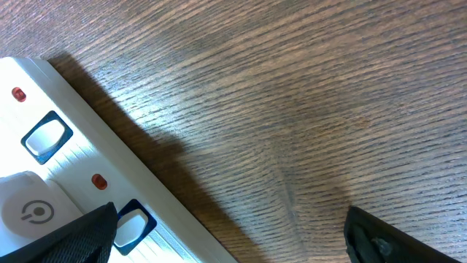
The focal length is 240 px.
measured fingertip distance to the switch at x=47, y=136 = 8.9 centimetres
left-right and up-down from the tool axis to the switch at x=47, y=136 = 8.3 centimetres to the left / 2.5 centimetres up
